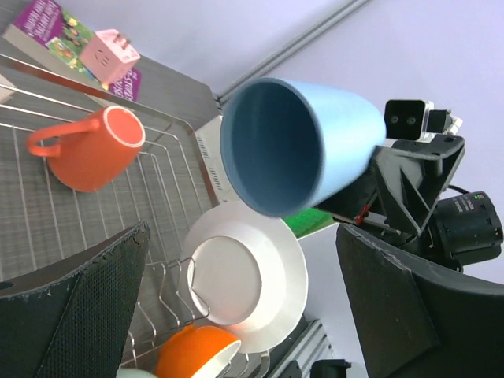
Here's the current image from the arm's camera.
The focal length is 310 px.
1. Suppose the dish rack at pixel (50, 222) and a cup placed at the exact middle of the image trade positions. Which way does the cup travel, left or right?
Left
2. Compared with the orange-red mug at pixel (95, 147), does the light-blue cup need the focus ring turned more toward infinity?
No
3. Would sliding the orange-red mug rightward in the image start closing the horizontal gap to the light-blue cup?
Yes
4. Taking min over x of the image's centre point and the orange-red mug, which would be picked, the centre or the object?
The object
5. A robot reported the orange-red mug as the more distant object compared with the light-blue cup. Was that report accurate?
Yes
